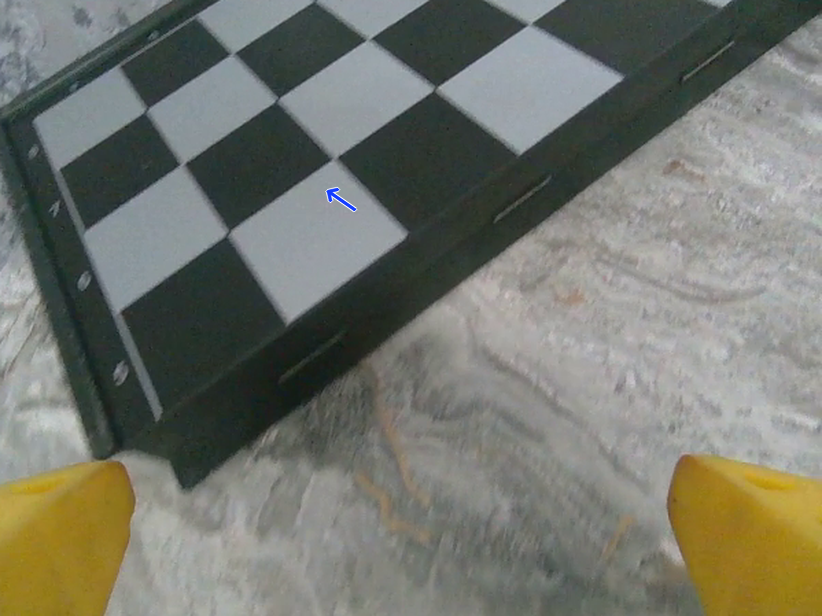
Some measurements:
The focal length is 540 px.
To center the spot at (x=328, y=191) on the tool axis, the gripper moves 2.1 cm left and 2.8 cm up.
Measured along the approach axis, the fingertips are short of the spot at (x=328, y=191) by 8.9 cm.
